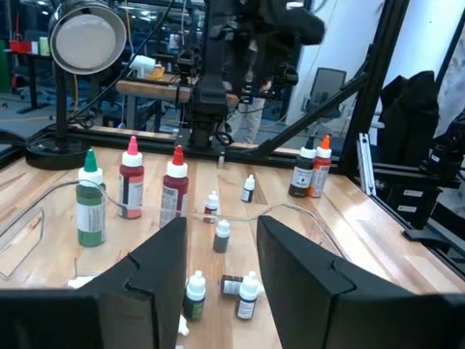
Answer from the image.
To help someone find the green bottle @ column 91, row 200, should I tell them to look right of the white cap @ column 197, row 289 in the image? No.
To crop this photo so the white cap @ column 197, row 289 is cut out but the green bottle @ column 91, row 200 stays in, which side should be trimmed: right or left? Right.
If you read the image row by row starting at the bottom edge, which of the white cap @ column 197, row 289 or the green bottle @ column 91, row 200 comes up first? The white cap.
